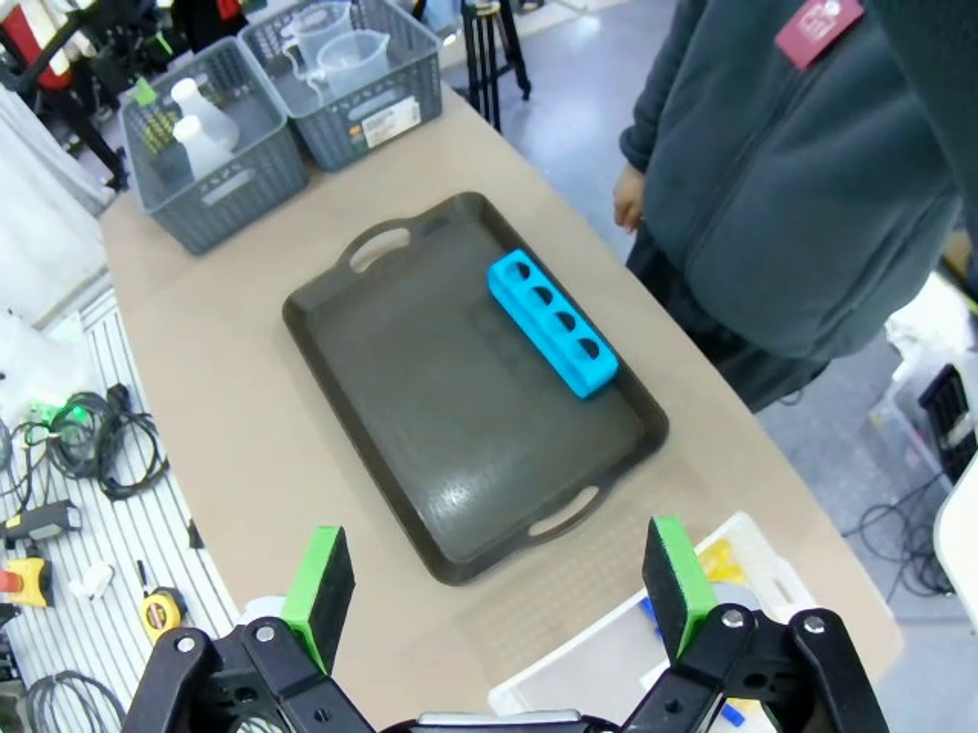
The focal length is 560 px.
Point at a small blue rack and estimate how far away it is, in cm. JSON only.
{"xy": [524, 290], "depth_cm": 57.7}
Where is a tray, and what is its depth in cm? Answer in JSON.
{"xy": [477, 443], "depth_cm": 58.1}
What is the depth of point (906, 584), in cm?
123.9
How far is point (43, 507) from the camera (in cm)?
67.8
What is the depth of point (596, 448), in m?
0.571
